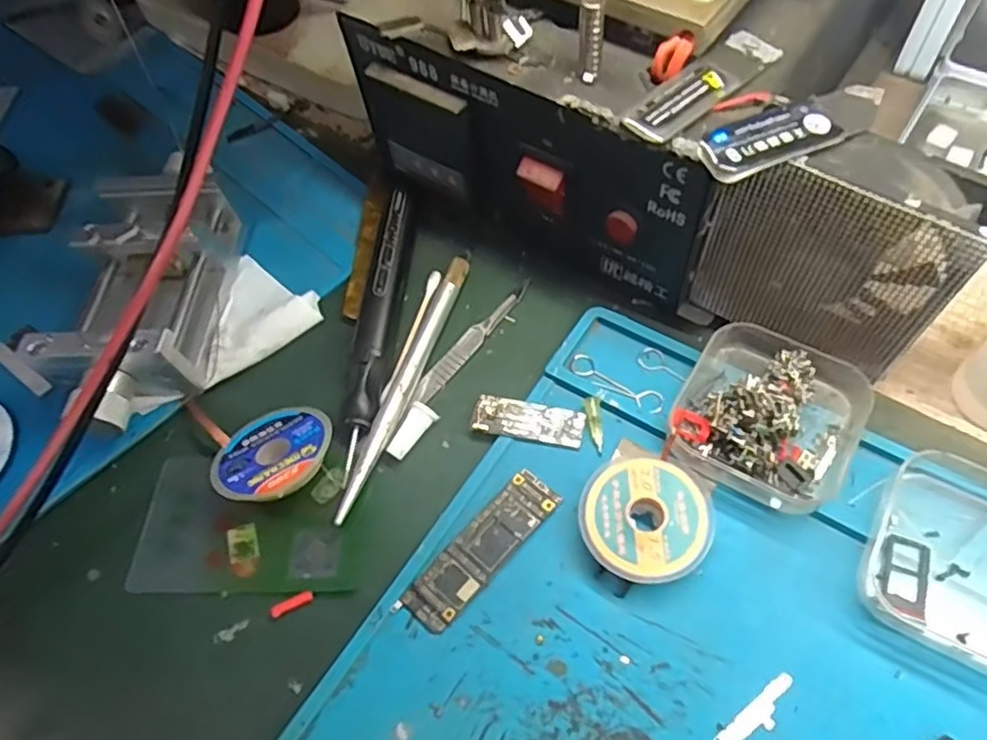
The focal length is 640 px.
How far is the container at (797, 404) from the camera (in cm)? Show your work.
Edge pixels: (682, 386), (852, 461)
Physical size across the line of sight ≈ 6.9 cm
Apparent size = sqrt((852 - 682)^2 + (461 - 386)^2) = 186 px
Depth = focal length * physical size / apparent size = 640 * 6.9 / 186 = 23.7 cm
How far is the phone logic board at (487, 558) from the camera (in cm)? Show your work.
Edge pixels: (543, 482), (415, 618)
Physical size across the line of sight ≈ 6.7 cm
Apparent size = sqrt((543 - 415)^2 + (618 - 482)^2) = 187 px
Depth = focal length * physical size / apparent size = 640 * 6.7 / 187 = 22.9 cm
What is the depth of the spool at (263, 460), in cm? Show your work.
Edge pixels: (211, 485), (332, 425)
Physical size across the line of sight ≈ 5.1 cm
Apparent size = sqrt((332 - 211)^2 + (485 - 425)^2) = 135 px
Depth = focal length * physical size / apparent size = 640 * 5.1 / 135 = 24.2 cm
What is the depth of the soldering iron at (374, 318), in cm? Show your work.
Edge pixels: (405, 188), (346, 484)
Physical size across the line of sight ≈ 12.7 cm
Apparent size = sqrt((405 - 346)^2 + (484 - 188)^2) = 302 px
Depth = focal length * physical size / apparent size = 640 * 12.7 / 302 = 26.9 cm
